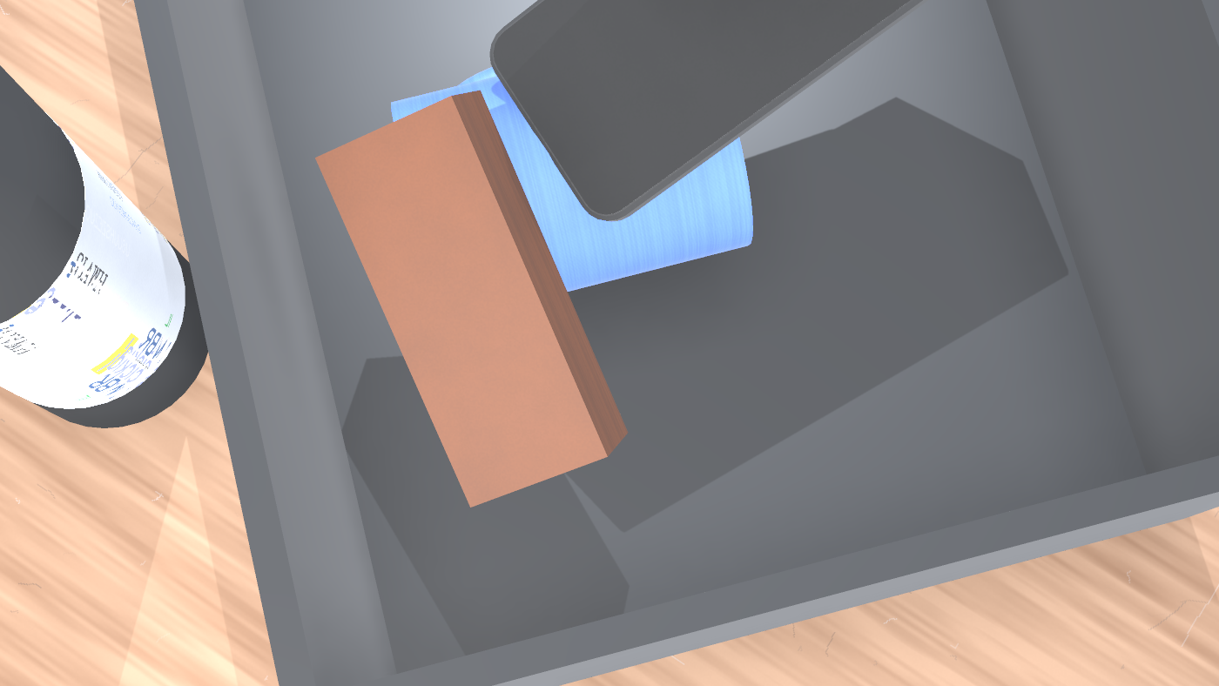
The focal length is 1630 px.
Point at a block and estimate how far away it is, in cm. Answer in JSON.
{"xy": [474, 298], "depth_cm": 50.4}
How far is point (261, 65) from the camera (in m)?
0.634
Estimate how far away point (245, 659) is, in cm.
58.6
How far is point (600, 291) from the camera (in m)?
0.613
